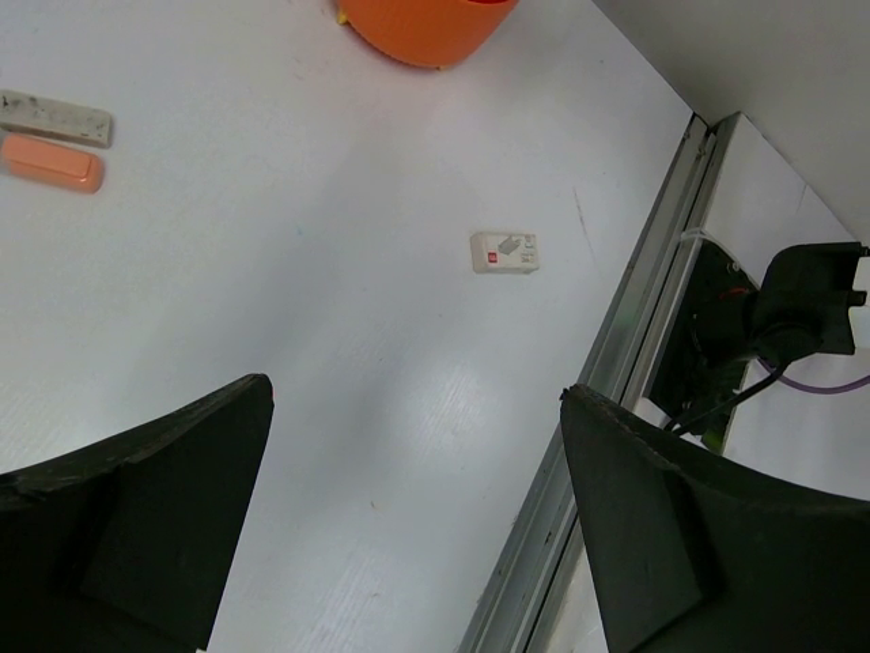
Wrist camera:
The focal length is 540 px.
The white eraser at (496,252), left or right of the fingertips, and how much, in m?
0.053 metres right

how far do the fingers have to go forward to get to the white eraser at (496,252)
Give it in m.
approx. 0.239 metres

Robot, how far forward along the approach axis is the round orange plastic tub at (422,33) from your fingertips, in m?
approx. 0.319 metres

